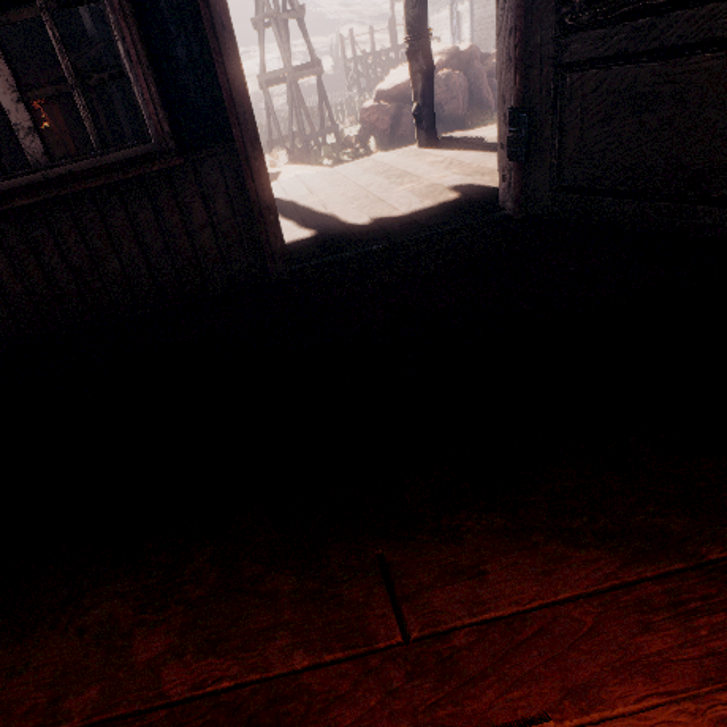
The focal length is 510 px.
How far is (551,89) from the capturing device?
3042 mm

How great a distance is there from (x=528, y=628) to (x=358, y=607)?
37 centimetres

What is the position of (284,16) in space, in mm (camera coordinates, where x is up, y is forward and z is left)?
(9593, 14753, 2329)

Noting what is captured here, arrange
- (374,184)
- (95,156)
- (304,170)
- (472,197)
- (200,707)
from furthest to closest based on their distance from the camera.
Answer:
(304,170) > (374,184) > (472,197) > (95,156) > (200,707)

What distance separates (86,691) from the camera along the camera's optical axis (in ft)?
3.41

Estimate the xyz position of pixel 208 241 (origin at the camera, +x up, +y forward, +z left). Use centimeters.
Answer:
(75, 315, 99)

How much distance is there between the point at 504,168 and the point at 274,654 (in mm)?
3349

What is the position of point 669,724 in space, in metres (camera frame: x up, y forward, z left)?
(-0.62, 0.89, -0.52)

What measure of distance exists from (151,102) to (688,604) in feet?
10.1

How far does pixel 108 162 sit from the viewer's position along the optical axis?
282 centimetres

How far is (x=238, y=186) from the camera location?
10.0 ft

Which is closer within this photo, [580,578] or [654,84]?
[580,578]

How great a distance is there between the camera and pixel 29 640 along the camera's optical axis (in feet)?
3.85

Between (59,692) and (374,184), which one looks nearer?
(59,692)

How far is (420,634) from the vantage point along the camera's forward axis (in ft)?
3.54

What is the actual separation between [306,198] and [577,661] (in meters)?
5.11

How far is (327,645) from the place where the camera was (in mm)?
1080

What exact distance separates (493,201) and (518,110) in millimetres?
749

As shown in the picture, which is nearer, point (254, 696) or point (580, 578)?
point (254, 696)

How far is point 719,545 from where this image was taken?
1193 mm

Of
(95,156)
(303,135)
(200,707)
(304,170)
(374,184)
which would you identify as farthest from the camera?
(303,135)

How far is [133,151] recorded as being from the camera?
283 cm

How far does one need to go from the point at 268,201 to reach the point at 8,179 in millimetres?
1473
